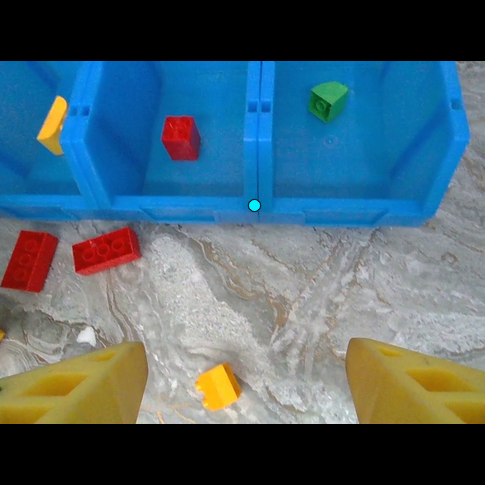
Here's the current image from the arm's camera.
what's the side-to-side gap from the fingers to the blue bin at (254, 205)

Right by 0.9 cm.

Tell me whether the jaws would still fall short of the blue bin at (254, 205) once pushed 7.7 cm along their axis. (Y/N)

Y.

